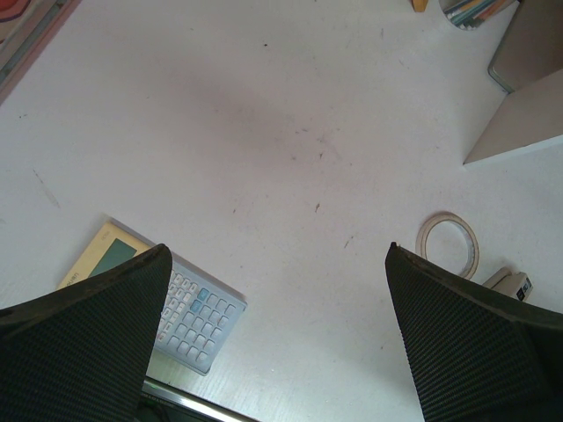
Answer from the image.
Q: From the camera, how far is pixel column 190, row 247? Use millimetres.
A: 359 mm
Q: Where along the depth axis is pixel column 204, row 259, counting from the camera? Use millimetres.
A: 362 mm
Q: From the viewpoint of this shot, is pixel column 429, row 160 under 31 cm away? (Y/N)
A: N
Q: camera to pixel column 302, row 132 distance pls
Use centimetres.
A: 41.1 cm
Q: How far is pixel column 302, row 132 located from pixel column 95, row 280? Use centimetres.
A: 33.9 cm
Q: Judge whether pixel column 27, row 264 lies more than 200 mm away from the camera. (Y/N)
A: Y
